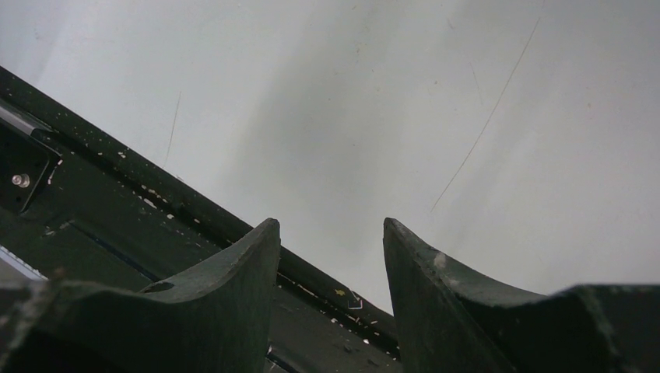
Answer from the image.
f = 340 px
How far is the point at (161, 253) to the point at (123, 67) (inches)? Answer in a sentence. It's about 7.4 inches.
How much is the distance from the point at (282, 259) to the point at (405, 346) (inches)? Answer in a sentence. They're about 8.3 inches apart.
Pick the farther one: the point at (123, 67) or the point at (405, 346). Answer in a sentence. That's the point at (123, 67).
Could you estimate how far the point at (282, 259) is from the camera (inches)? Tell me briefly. Roughly 11.9 inches from the viewpoint.
